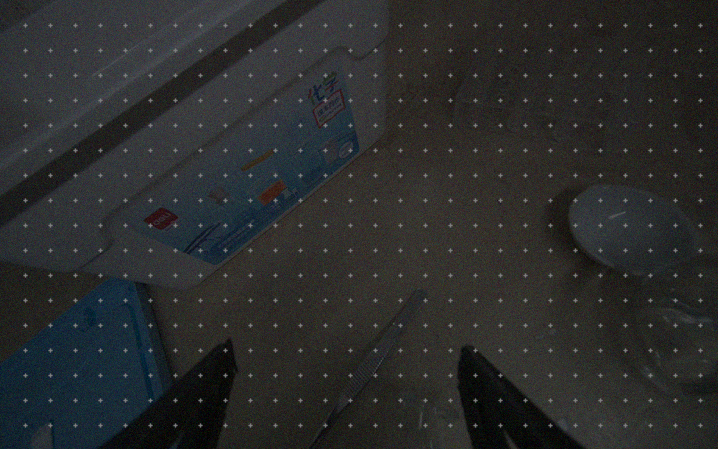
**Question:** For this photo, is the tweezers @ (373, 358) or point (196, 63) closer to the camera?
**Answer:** point (196, 63)

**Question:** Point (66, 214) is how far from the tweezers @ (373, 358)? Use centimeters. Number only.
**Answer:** 20.8

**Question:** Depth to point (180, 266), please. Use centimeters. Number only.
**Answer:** 21.9

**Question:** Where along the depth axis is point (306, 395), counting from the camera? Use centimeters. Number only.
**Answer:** 19.3

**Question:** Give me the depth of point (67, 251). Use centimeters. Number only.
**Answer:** 15.2

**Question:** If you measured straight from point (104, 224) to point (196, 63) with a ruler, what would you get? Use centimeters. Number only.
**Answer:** 11.0

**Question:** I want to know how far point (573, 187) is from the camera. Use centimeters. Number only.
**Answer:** 21.4

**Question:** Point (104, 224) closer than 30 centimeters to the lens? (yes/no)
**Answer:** yes

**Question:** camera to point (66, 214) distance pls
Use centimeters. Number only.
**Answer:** 13.6

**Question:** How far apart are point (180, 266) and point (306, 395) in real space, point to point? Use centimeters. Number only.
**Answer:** 14.6

